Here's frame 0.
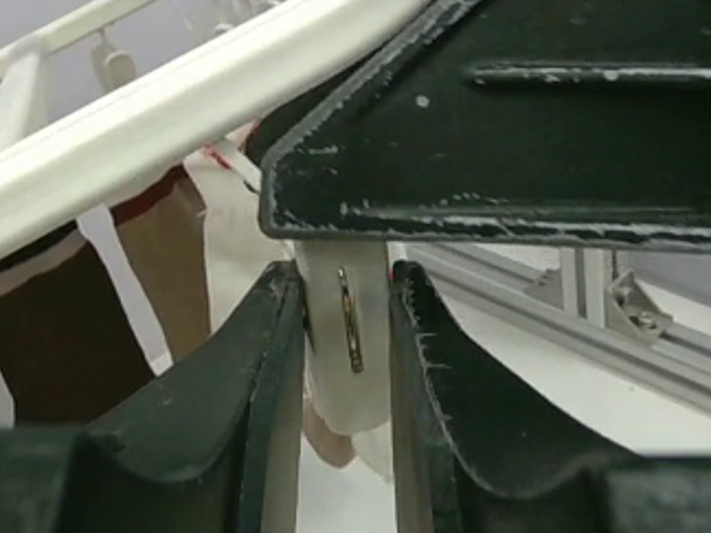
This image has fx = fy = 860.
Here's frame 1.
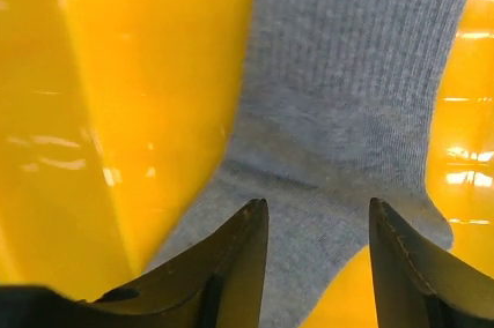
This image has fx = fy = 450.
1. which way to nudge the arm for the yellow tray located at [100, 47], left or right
Left
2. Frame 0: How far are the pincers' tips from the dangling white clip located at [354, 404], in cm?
Around 2.0 centimeters
